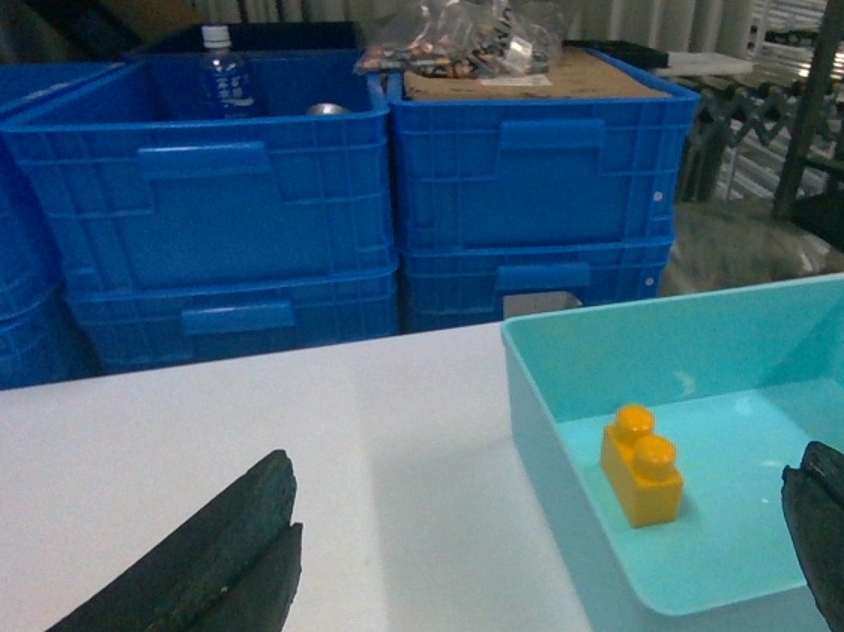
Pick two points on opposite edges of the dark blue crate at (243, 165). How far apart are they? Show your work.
Physical span ≈ 29.9 cm
Edge pixels: (33, 185), (386, 153)
Span in the image = √((386 − 33)² + (185 − 153)²) = 354 px
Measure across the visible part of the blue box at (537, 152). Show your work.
Physical span ≈ 30.7 cm
Edge pixels: (396, 163), (683, 142)
Span in the image = √((683 − 396)² + (163 − 142)²) = 288 px
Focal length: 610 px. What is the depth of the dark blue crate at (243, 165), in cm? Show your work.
Distance = focal length × physical span / span in the image = 610 × 29.9 / 354 = 51.5 cm
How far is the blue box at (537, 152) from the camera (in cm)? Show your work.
Distance = focal length × physical span / span in the image = 610 × 30.7 / 288 = 65.0 cm
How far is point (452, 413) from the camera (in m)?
0.500
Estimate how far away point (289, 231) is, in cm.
57.8
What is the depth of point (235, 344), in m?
0.617
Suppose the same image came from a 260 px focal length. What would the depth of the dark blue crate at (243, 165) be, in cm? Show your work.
Distance = focal length × physical span / span in the image = 260 × 29.9 / 354 = 22.0 cm
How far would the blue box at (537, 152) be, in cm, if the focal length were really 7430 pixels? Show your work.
Distance = focal length × physical span / span in the image = 7430 × 30.7 / 288 = 792.0 cm
